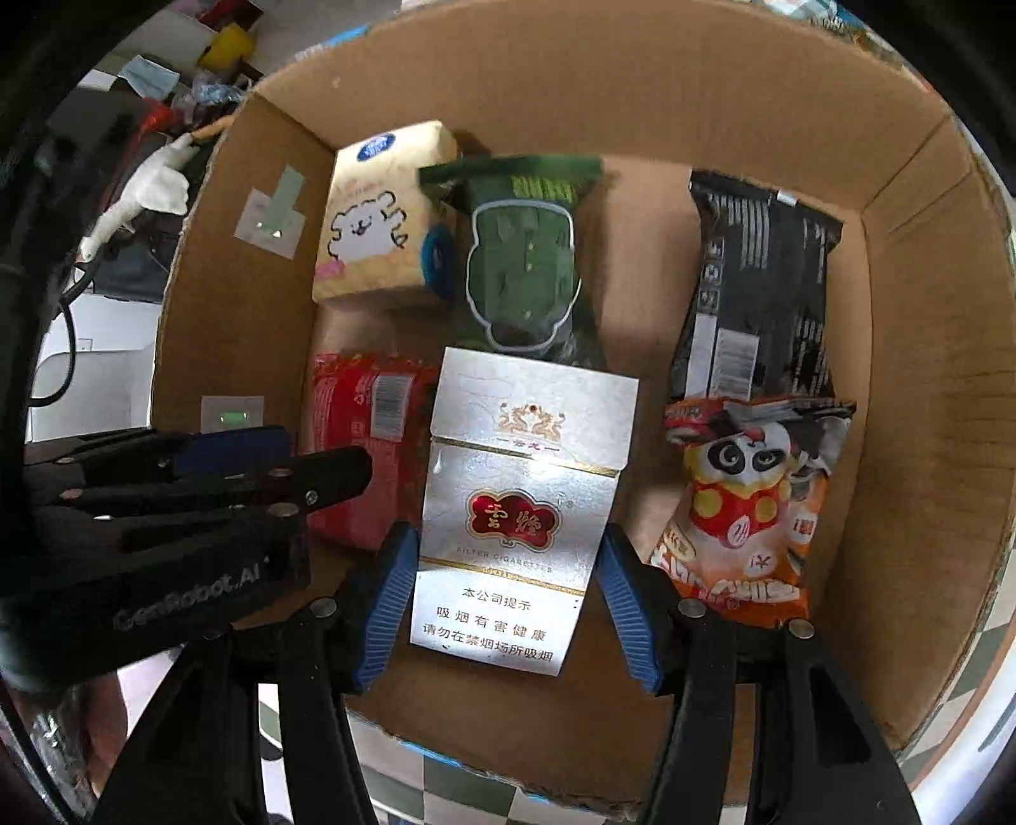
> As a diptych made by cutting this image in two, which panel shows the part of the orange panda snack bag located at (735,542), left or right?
right
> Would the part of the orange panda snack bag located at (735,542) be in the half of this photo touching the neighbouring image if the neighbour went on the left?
no
